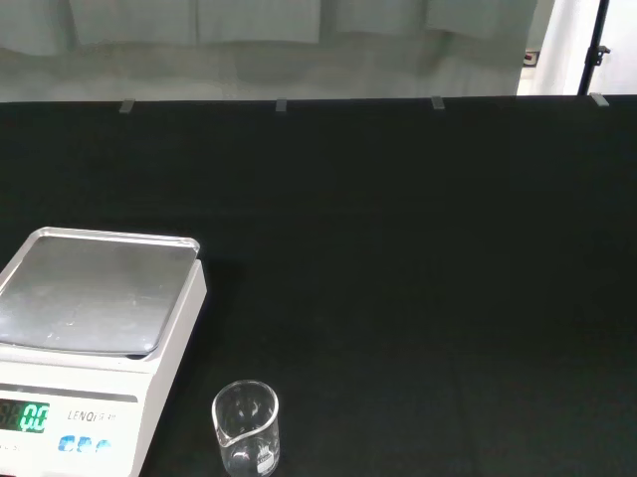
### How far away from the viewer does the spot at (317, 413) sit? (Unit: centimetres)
57 centimetres from the camera.

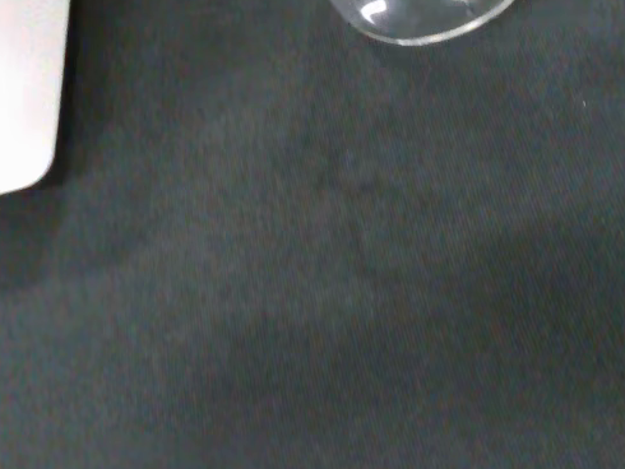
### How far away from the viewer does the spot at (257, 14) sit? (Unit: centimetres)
19 centimetres from the camera.

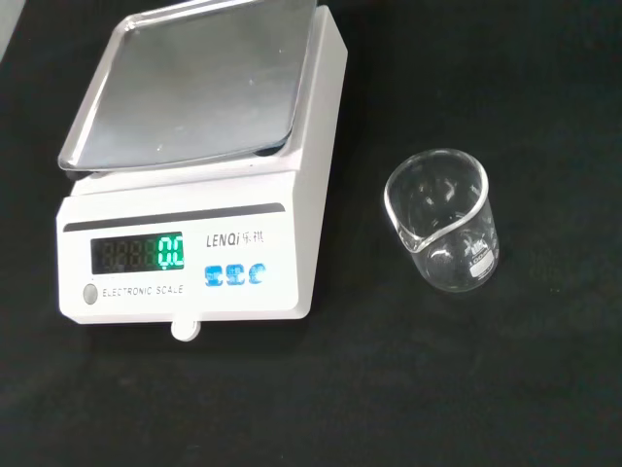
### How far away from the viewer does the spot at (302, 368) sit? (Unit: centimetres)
37 centimetres from the camera.

